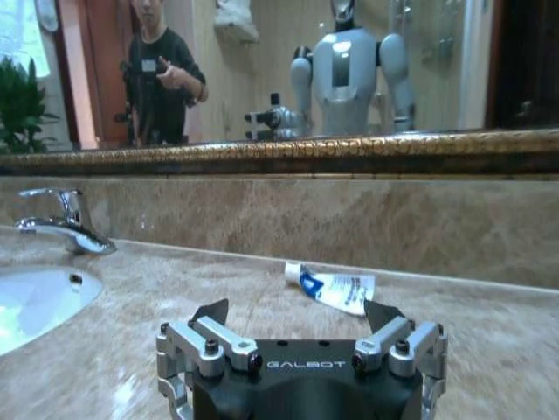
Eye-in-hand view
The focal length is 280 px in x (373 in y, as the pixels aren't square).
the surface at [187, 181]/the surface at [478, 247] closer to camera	the surface at [478, 247]
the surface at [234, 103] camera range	267 centimetres
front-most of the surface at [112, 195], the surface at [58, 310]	the surface at [58, 310]
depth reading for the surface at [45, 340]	34 centimetres
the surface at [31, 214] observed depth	74 centimetres
